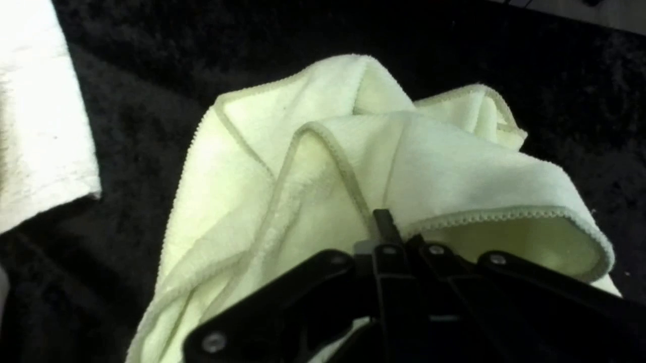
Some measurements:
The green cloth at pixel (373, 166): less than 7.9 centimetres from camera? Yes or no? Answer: No.
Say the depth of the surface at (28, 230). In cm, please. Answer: 18.2 centimetres.
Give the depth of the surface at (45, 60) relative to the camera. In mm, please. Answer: 208 millimetres.
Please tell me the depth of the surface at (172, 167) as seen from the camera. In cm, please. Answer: 20.3 centimetres.
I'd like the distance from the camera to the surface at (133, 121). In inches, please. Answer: 8.2 inches.
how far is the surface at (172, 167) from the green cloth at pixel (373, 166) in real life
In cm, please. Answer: 10.9 centimetres.
